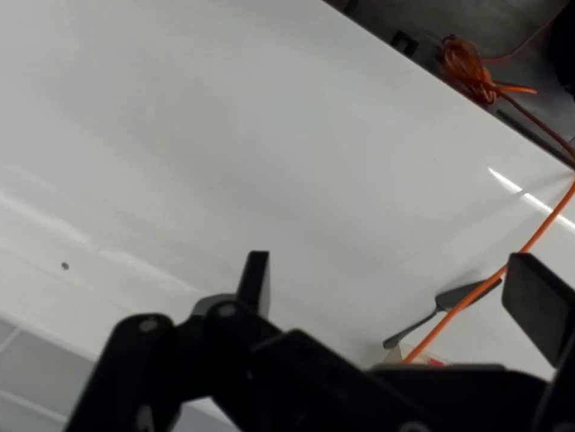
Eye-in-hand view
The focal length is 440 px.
Of the counter @ (185,150) and pixel (126,309), is the latter farther from the camera?
[a] Yes [b] No
a
Estimate how far pixel (545,59) lies from pixel (243,313) in the physical scene.
[a] 30 cm [b] 66 cm [c] 145 cm [d] 317 cm
c
Pixel (63,332) or pixel (545,59), farther from camera?
[a] pixel (63,332) [b] pixel (545,59)
b
how far the counter @ (185,150) from pixel (126,309)
[a] 18 cm [b] 33 cm
b
Could you check if pixel (471,103) is closer to the camera than 30 cm?
[a] No [b] Yes
a
Length of the straight line joining pixel (304,21) and pixel (399,276)?
[a] 10 cm [b] 39 cm [c] 19 cm
b
the depth at pixel (399,276)?
[a] 31 cm [b] 67 cm [c] 144 cm [d] 311 cm
b
Find the distance between pixel (243,313) and the camera.
[a] 11 cm [b] 6 cm
a
